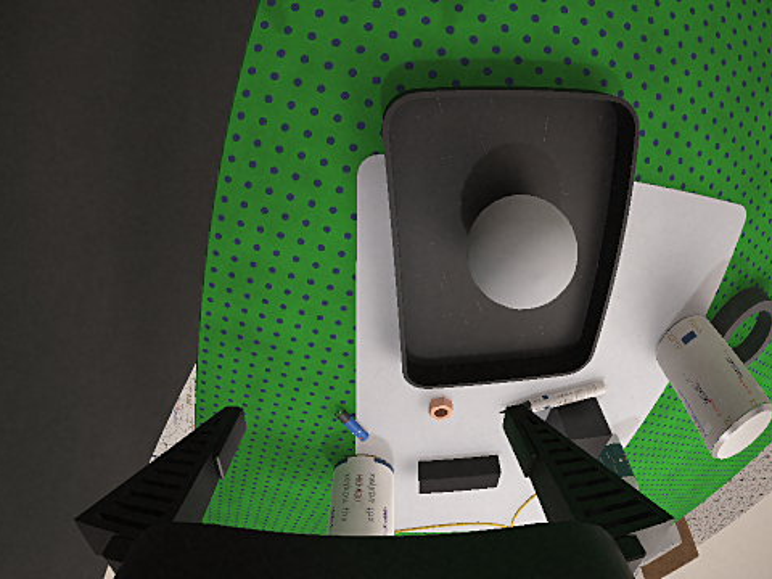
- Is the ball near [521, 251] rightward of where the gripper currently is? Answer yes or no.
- Yes.
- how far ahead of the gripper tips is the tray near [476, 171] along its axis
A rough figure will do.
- About 15 centimetres.
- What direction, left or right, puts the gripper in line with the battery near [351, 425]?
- Left.
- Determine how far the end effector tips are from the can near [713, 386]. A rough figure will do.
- About 30 centimetres.
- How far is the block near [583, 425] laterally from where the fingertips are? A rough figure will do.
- Right: 19 centimetres.
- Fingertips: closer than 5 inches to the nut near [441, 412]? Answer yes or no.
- No.
